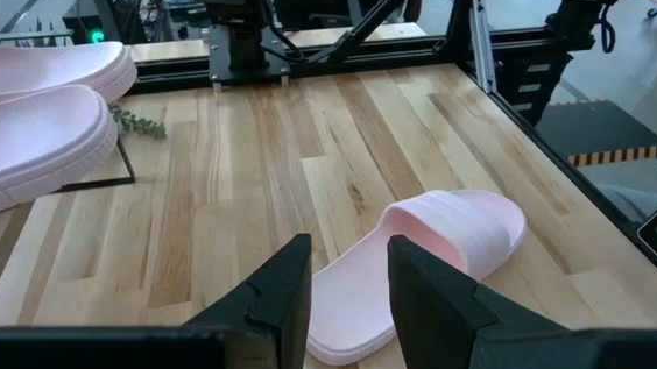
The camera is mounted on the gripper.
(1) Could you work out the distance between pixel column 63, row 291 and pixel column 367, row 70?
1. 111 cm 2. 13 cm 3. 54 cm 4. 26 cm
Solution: 3
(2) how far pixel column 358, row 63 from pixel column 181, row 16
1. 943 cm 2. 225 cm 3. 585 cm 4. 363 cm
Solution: 2
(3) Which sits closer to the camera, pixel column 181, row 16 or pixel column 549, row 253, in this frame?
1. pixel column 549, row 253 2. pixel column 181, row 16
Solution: 1
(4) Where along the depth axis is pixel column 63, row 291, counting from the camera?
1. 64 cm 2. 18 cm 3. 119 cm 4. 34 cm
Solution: 4
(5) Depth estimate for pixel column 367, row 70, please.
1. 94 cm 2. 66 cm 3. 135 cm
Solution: 2
